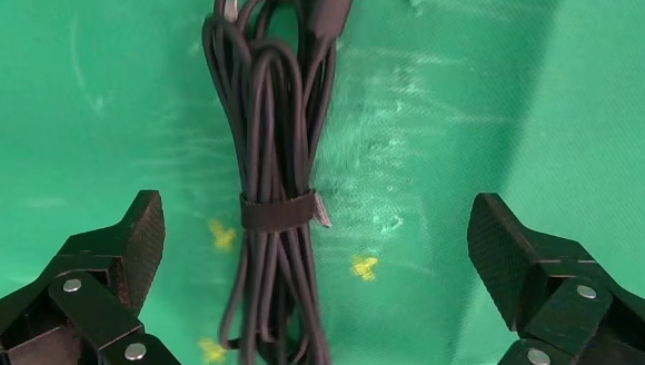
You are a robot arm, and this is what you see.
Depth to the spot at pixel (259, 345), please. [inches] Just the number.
8.3
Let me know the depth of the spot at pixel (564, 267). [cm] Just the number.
11.8
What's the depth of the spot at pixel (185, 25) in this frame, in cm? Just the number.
19.8
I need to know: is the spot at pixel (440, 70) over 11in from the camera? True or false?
false
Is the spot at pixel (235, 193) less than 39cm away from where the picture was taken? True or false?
true
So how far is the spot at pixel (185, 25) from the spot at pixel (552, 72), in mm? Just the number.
148
